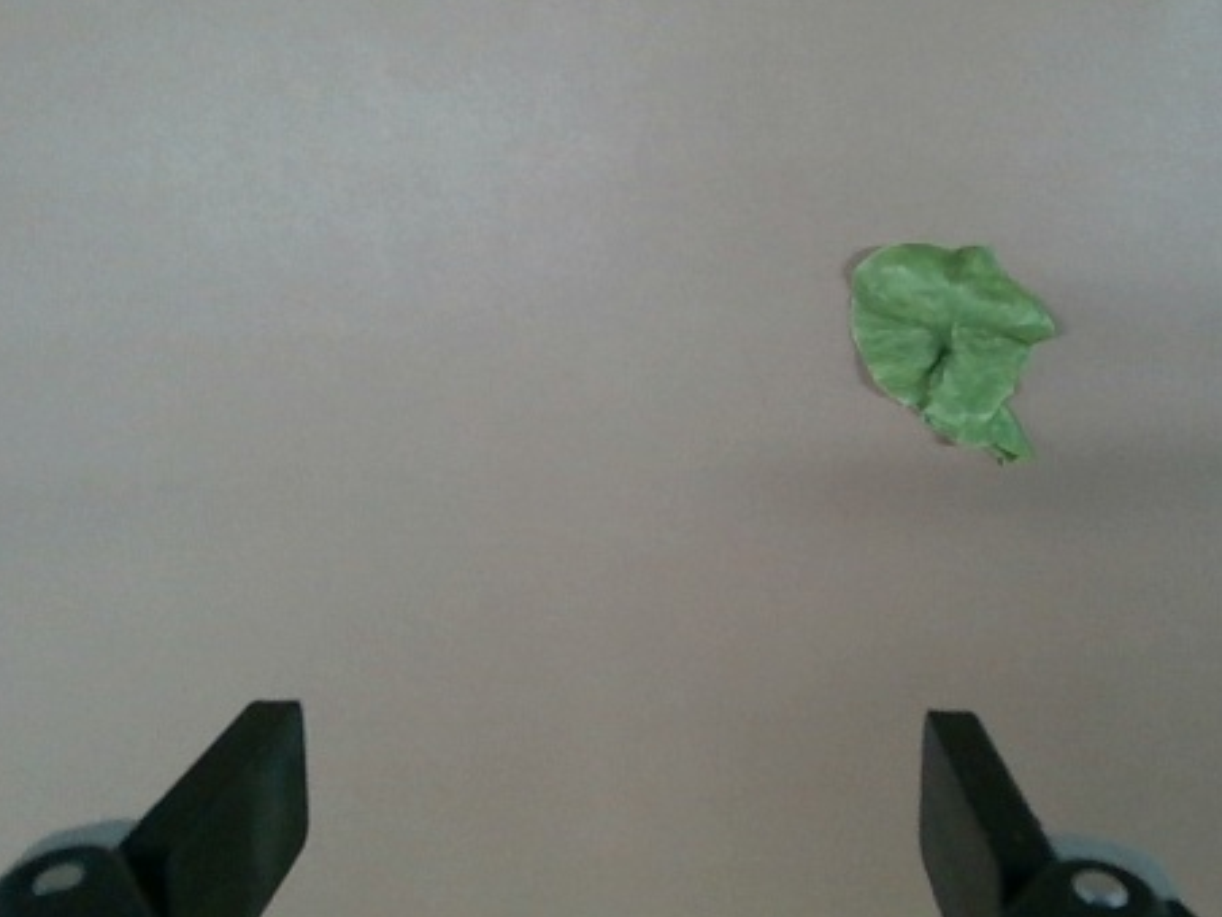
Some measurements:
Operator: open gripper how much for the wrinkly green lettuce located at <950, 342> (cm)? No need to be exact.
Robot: 10 cm or so.
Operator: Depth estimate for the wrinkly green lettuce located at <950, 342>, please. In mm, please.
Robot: About 588 mm.
